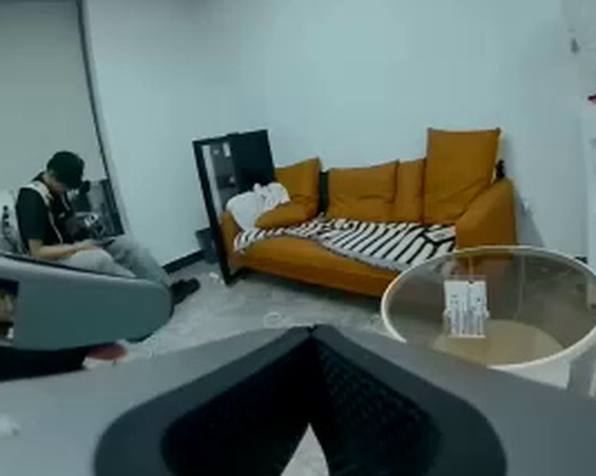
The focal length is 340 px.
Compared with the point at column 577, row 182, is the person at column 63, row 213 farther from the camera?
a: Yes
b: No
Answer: a
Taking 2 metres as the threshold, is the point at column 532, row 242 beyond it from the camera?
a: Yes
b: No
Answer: b
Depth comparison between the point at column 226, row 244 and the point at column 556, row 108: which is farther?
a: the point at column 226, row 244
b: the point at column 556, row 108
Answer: a
